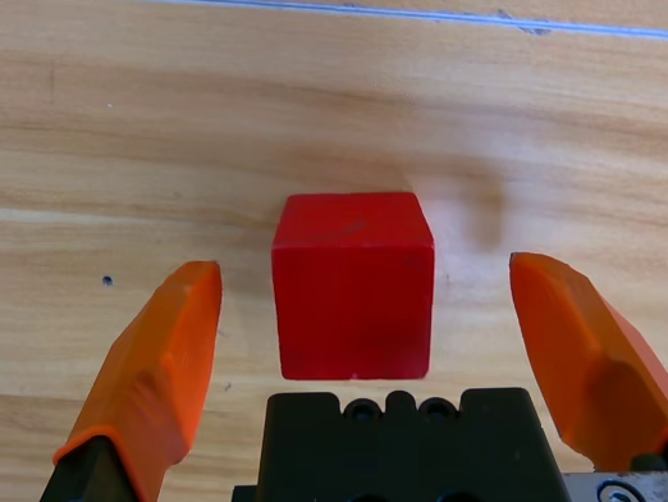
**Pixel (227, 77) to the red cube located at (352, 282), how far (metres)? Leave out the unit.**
0.071

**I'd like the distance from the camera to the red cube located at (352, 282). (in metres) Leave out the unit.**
0.124

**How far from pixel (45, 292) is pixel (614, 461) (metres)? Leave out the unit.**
0.177

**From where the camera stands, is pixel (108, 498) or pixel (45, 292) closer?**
pixel (108, 498)

